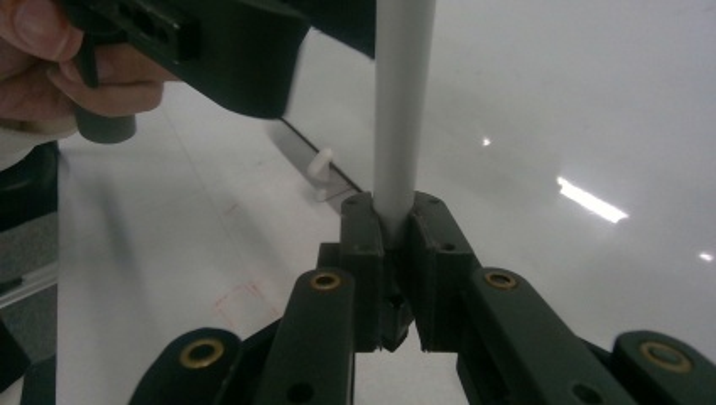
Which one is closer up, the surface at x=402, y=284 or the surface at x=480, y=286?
The surface at x=480, y=286.

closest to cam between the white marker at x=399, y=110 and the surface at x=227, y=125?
The white marker at x=399, y=110.

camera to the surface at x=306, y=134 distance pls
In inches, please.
11.1 inches.

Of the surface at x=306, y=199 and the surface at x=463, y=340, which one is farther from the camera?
The surface at x=306, y=199.

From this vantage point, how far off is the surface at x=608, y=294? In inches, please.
7.7 inches.

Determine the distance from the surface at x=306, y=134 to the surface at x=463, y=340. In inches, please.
9.0 inches.

